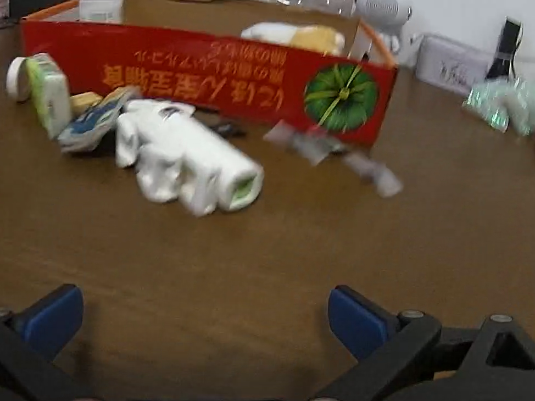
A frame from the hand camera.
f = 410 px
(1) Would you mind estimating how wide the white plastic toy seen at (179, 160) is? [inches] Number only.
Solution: 2
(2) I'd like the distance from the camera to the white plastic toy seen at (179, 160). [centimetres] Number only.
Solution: 22
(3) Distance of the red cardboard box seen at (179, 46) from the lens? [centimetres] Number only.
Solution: 30
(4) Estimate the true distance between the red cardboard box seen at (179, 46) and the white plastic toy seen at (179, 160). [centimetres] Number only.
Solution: 13
